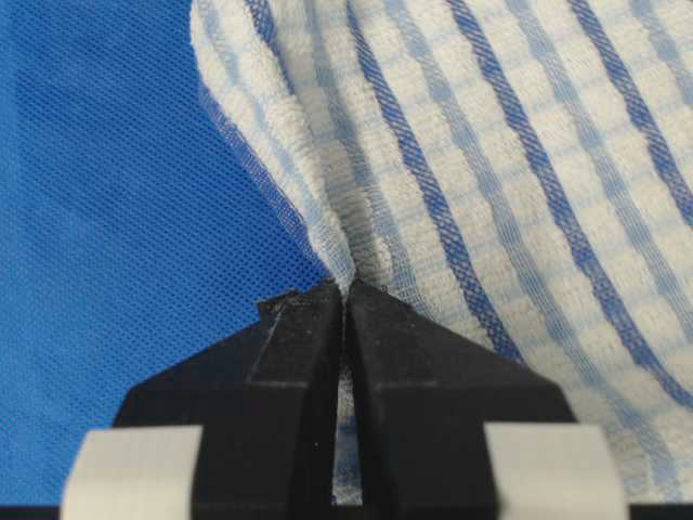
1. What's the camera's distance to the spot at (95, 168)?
Approximately 170mm.
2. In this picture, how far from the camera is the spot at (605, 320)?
Approximately 162mm.
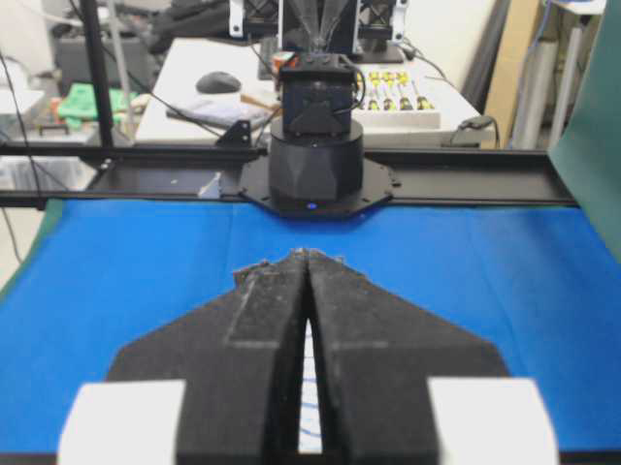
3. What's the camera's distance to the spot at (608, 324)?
Approximately 601mm.
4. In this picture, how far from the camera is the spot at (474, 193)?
Approximately 852mm.
